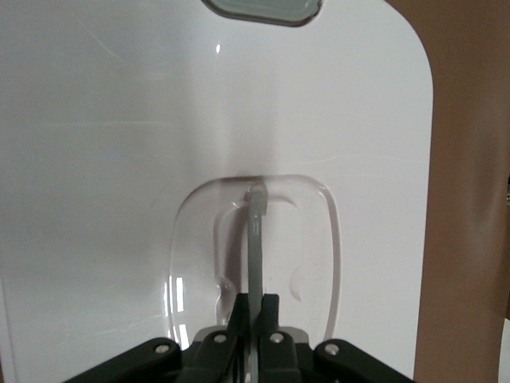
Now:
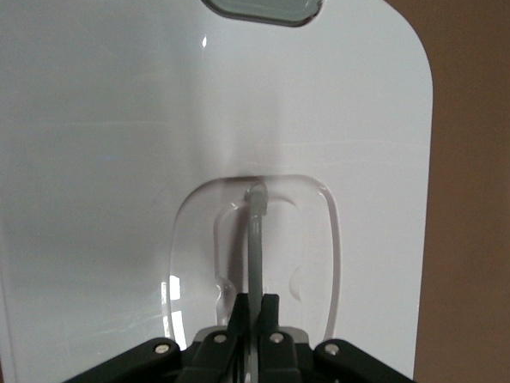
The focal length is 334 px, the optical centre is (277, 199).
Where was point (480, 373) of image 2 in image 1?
[434, 365]
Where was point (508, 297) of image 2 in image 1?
[460, 297]
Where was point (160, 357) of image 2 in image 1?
on the gripper
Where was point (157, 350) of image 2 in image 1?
on the gripper
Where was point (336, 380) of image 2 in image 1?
on the gripper
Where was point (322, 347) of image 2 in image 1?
on the gripper
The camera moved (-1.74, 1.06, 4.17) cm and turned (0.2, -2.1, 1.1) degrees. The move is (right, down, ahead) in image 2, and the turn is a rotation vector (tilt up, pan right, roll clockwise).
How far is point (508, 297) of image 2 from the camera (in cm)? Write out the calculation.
Same point in image 1: (460, 297)
Lens distortion: small
Corrected for the turn = (460, 297) rotated by (-0.2, 2.1, -1.1) degrees = (478, 297)
Disparity in x = 478 - 508 = -30 px
Pixels from centre = 478 - 277 = 201 px
Depth = (focal length · move right - pixels from centre · move ahead) / disparity = (334 · (-1.74) - 201 · 4.17) / (-30) = (-581.16 - 838.17) / (-30) = -1419.33 / (-30) = 47.3 cm
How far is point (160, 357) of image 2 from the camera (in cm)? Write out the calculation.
Same point in image 1: it moves with the camera, so can't triangulate
Depth by eye ≈ 10.6 cm
